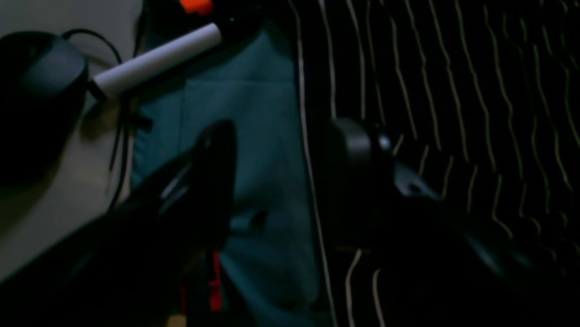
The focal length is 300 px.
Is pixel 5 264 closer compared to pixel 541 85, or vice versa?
pixel 5 264

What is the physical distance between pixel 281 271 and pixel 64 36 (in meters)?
0.246

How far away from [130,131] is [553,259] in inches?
14.94

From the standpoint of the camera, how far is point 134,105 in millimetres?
232

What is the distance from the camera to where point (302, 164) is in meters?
0.250

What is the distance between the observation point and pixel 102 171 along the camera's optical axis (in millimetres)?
221

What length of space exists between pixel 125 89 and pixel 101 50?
43 mm

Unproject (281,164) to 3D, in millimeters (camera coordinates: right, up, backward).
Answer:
(-7, -1, -246)

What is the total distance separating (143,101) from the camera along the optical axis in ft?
0.767

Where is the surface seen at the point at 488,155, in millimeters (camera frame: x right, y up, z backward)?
(185, 8, -280)

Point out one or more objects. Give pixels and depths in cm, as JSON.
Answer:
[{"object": "white handle", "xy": [157, 60], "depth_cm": 22.6}, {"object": "t-shirt", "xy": [457, 77], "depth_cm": 28.9}, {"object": "bare table", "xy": [102, 155], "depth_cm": 22.3}]

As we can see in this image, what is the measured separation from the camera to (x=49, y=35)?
211mm

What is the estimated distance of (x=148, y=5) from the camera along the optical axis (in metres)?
0.238

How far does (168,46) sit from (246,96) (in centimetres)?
6.8

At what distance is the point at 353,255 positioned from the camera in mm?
236

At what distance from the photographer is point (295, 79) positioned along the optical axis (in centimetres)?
26.0

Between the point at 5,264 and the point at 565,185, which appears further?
the point at 565,185
